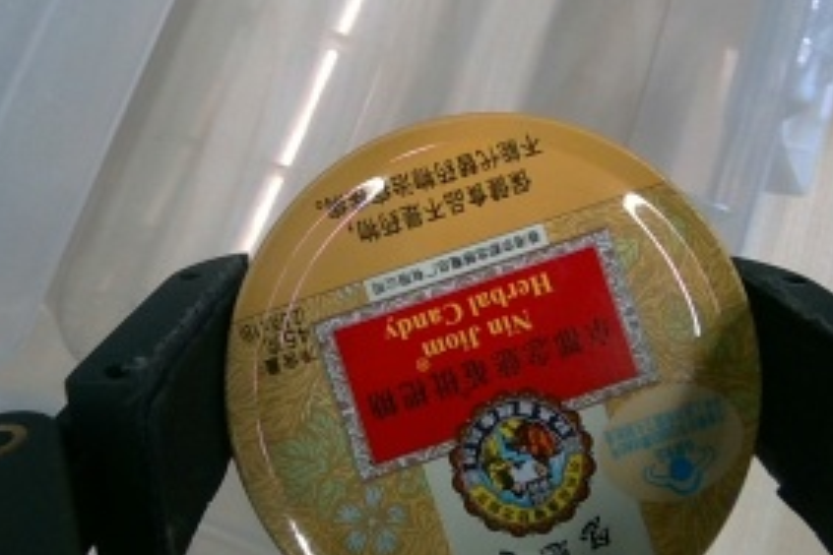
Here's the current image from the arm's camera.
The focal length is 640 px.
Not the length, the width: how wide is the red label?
About 1.4 cm
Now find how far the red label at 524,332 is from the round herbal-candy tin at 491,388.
About 0.8 cm
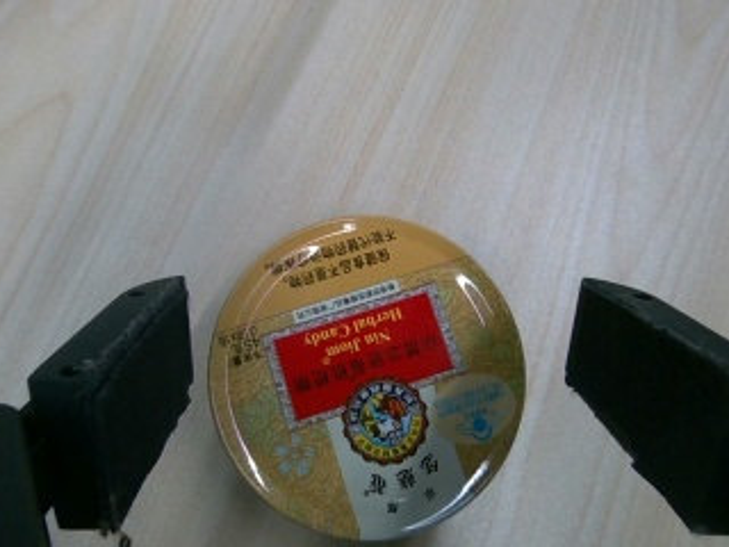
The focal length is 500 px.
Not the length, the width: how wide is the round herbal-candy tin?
About 6.9 cm
